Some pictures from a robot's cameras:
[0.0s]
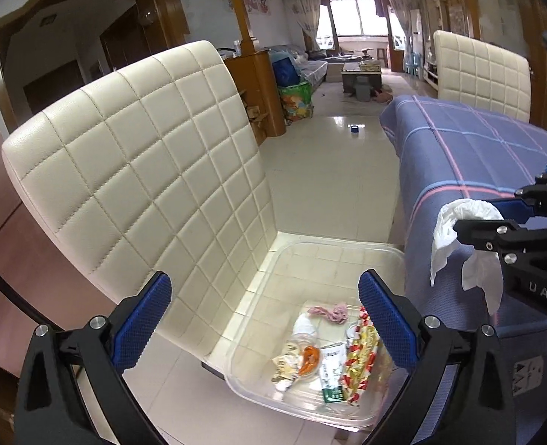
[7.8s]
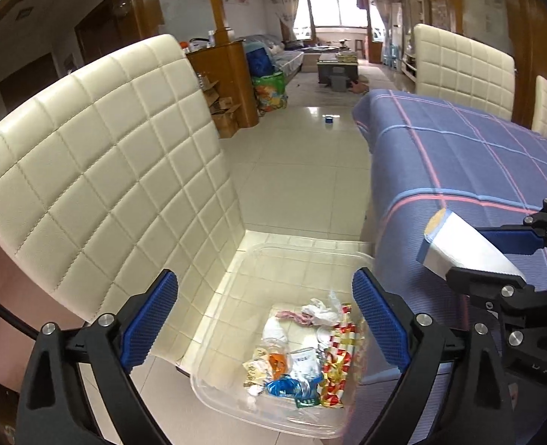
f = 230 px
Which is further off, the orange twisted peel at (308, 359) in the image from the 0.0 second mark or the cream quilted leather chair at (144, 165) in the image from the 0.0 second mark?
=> The orange twisted peel.
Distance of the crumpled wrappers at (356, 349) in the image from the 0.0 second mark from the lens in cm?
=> 32.9 cm.
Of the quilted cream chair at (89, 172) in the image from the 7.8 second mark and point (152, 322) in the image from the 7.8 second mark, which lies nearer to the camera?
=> Point (152, 322) in the image from the 7.8 second mark.
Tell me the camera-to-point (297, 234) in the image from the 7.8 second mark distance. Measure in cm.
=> 118.3 cm.
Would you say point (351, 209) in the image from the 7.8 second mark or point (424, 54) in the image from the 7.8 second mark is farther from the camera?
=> Point (351, 209) in the image from the 7.8 second mark.
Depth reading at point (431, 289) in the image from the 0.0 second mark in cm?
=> 15.6 cm.
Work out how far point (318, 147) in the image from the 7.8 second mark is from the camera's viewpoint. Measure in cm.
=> 172.8 cm.
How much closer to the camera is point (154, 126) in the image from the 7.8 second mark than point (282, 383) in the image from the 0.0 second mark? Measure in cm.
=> 4.4 cm.
